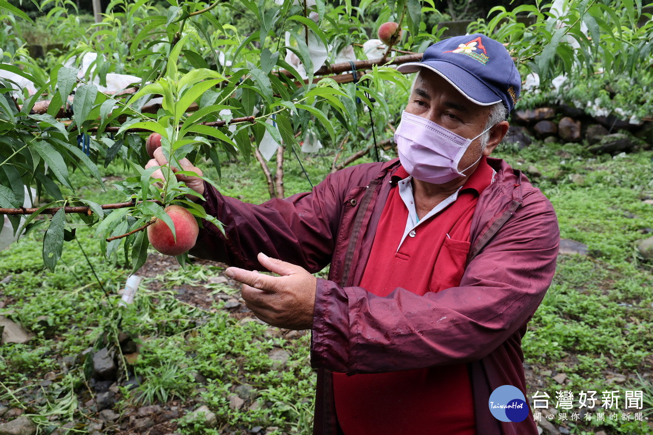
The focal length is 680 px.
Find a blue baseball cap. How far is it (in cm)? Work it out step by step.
Location: (474, 68)
Endpoints: (424, 51), (519, 85)
Size in pixels = √((519 - 424)² + (85 - 51)²) = 101 px
Physical size ≈ 17.1 cm
Depth = focal length × physical size / size in pixels = 680 × 17.1 / 101 = 115.1 cm
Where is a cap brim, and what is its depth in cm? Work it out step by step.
Location: (457, 80)
Endpoints: (401, 64), (501, 100)
Size in pixels = √((501 - 401)² + (100 - 64)²) = 106 px
Physical size ≈ 17.7 cm
Depth = focal length × physical size / size in pixels = 680 × 17.7 / 106 = 113.5 cm
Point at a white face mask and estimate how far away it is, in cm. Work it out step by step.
Location: (431, 149)
Endpoints: (397, 130), (467, 169)
Size in pixels = √((467 - 397)² + (169 - 130)²) = 80 px
Physical size ≈ 14.2 cm
Depth = focal length × physical size / size in pixels = 680 × 14.2 / 80 = 120.7 cm
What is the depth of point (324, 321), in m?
0.94
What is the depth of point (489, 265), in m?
1.02
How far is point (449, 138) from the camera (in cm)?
118.5
